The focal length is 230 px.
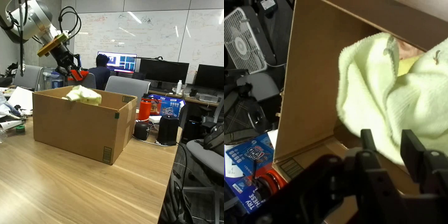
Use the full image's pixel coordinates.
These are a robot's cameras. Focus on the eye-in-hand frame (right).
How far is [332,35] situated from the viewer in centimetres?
40.2

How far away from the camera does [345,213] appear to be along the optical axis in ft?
1.447

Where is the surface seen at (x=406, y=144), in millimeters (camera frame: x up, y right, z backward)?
(-23, 50, -161)

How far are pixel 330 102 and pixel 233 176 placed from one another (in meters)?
0.526

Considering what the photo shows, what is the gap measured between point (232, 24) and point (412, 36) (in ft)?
6.876

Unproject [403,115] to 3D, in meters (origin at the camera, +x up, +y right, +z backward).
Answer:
(-0.003, 0.053, -0.175)

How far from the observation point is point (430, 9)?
1.475ft

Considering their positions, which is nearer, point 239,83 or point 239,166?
point 239,166

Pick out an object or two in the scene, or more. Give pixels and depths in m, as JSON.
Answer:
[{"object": "pale towel", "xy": [431, 102], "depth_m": 0.174}]

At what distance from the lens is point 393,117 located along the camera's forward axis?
0.571 ft

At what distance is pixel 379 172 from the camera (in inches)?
4.03

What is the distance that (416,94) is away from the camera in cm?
17.8

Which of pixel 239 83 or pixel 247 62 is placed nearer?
pixel 239 83

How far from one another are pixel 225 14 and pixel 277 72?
0.688m

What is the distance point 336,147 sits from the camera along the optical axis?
57.5 centimetres

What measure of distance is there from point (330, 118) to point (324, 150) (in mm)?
81

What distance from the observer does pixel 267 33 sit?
1980 millimetres

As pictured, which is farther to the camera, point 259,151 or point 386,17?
point 259,151
